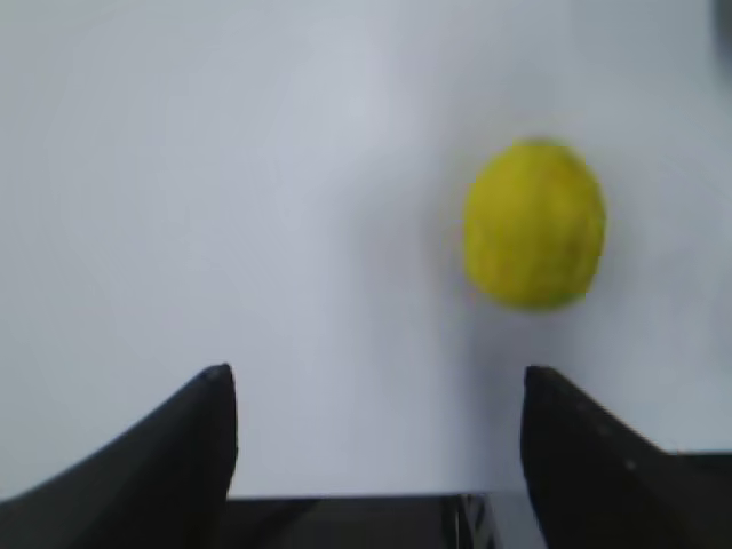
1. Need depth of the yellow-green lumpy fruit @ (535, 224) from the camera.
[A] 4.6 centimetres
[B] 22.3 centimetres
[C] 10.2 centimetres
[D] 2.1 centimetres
[B] 22.3 centimetres
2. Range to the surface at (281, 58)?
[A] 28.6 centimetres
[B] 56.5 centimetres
[A] 28.6 centimetres
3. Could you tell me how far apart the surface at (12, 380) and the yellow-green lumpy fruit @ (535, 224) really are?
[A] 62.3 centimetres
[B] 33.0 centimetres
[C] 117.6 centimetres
[B] 33.0 centimetres
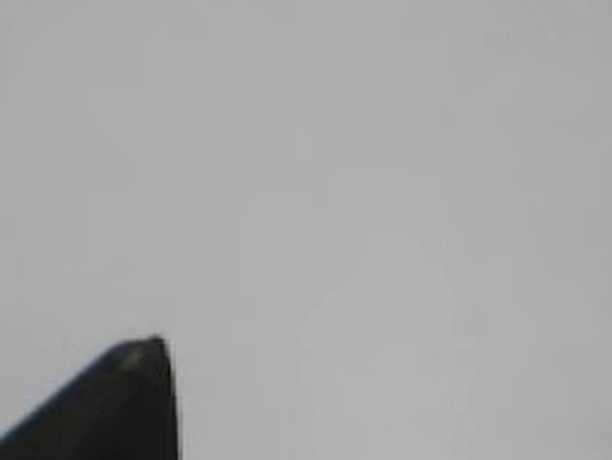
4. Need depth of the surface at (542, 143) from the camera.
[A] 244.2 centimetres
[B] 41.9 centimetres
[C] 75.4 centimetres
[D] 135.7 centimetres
[B] 41.9 centimetres
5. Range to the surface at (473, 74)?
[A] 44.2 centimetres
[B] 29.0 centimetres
[A] 44.2 centimetres
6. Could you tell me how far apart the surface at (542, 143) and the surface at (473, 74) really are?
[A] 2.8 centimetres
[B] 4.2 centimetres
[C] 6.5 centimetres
[B] 4.2 centimetres
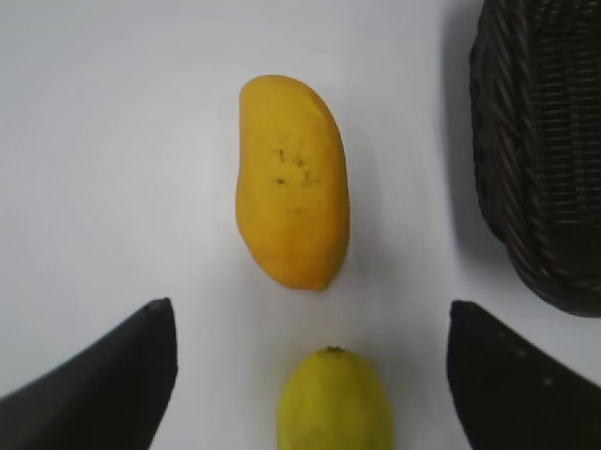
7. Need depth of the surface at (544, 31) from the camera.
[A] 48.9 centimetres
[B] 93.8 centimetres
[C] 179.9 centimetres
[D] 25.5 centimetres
[D] 25.5 centimetres
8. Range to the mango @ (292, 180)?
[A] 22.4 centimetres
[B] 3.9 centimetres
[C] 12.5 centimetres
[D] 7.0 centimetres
[A] 22.4 centimetres
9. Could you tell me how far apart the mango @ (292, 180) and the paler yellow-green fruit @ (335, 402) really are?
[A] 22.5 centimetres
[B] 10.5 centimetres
[B] 10.5 centimetres
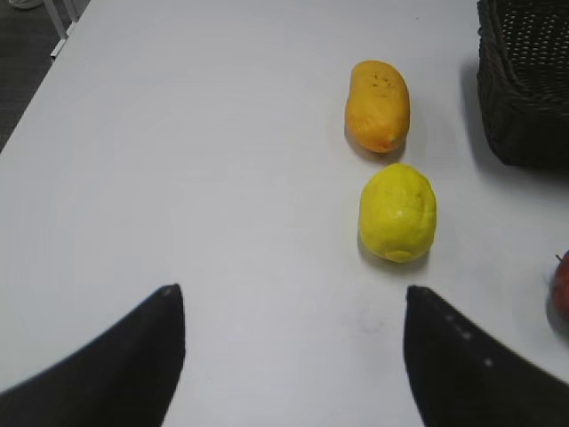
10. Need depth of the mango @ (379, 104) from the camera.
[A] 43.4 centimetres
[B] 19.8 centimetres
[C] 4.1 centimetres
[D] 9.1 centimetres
[A] 43.4 centimetres
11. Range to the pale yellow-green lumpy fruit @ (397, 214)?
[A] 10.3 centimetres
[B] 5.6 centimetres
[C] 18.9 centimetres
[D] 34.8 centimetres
[D] 34.8 centimetres
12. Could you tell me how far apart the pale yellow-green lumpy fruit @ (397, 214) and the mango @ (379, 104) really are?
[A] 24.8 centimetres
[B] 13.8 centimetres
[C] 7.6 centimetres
[B] 13.8 centimetres
